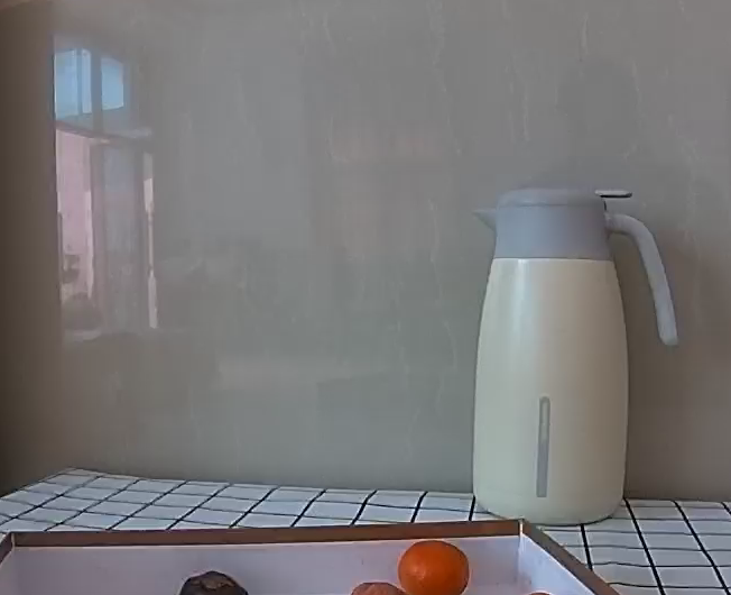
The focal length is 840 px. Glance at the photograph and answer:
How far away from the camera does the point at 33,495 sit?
2.410 feet

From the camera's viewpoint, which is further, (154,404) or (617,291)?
(154,404)

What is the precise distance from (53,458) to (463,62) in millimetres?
610

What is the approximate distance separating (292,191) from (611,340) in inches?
13.51

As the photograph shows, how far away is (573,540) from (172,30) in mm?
643

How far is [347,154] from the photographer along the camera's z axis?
819mm

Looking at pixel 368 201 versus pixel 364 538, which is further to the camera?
pixel 368 201

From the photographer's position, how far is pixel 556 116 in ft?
2.56

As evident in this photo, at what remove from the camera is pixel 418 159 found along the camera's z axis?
806 mm

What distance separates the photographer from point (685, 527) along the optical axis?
0.65m

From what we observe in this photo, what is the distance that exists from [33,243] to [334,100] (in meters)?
0.37

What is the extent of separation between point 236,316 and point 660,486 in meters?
0.45

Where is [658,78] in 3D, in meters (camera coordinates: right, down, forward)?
(0.286, -0.220, 0.764)

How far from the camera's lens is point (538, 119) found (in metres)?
0.79

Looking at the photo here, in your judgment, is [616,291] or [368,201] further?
[368,201]

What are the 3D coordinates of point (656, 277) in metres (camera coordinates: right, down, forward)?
(0.244, -0.023, 0.676)

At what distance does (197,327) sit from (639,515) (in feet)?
1.54

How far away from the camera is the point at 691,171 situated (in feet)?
2.48

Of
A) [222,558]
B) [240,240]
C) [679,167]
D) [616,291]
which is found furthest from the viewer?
[240,240]

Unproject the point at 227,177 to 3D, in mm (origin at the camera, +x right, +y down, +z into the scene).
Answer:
(-138, -123, 841)

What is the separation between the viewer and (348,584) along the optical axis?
50.6cm

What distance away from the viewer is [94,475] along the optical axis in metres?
0.83

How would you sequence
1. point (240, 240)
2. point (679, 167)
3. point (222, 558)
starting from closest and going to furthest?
point (222, 558) → point (679, 167) → point (240, 240)
